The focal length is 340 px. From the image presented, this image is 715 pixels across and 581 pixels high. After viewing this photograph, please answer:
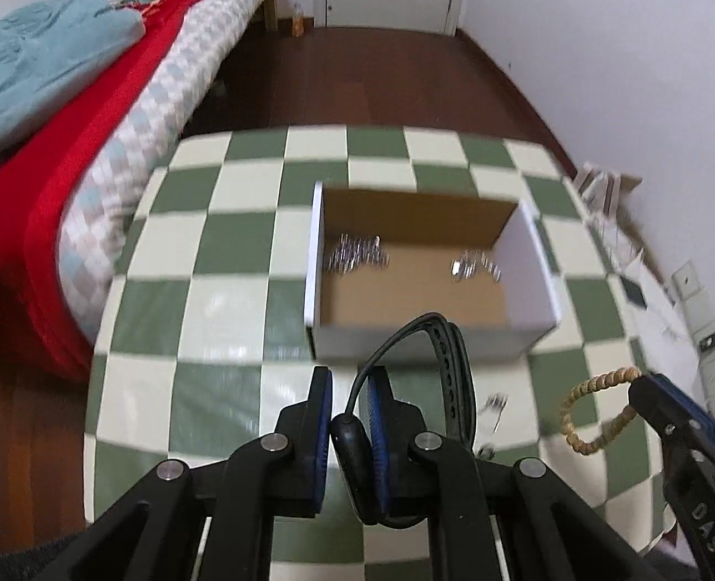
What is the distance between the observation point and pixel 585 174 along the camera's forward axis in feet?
2.052

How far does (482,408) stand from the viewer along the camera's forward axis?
0.806 feet

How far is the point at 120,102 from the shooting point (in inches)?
14.96

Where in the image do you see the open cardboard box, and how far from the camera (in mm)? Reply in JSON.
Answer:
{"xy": [405, 294], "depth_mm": 289}

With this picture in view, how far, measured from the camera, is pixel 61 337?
1.018 ft

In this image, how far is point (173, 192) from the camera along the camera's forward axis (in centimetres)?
33.2

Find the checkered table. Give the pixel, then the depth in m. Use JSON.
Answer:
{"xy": [234, 299], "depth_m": 0.276}

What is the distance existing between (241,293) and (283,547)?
8.20 inches

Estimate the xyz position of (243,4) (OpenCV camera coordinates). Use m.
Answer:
(-0.369, -0.953, 0.784)

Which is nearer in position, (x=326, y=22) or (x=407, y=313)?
(x=407, y=313)

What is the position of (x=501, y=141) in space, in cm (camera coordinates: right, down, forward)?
(20.4, -20.8, 41.6)

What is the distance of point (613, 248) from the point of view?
26.29 inches

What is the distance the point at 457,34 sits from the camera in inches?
67.28

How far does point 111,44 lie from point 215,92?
82.5 cm

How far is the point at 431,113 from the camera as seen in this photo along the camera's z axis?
1176 millimetres

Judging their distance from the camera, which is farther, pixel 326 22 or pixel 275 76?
pixel 326 22

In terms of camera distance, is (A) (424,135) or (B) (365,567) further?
(A) (424,135)

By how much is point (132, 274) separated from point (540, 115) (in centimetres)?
149.9

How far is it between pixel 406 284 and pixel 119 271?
0.921 ft
